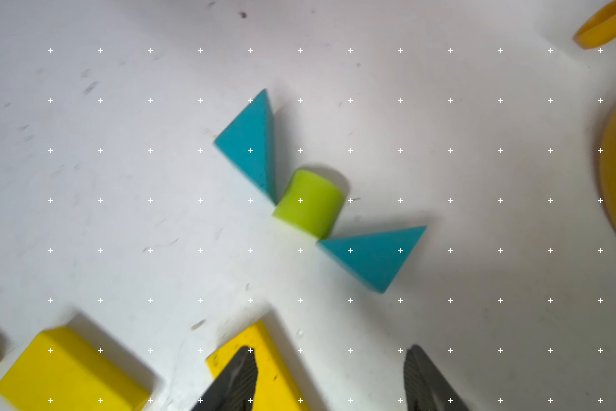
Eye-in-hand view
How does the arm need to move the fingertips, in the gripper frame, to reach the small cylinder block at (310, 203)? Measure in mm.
12 mm left, 19 mm up, 75 mm forward
